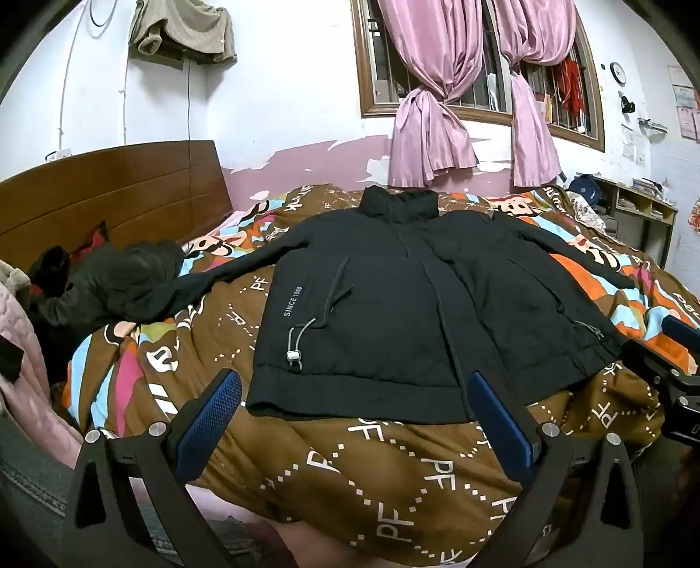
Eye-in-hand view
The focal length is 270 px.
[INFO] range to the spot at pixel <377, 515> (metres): 0.133
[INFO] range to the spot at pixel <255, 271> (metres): 0.440
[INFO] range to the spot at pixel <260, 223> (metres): 1.025
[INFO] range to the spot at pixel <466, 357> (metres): 0.263
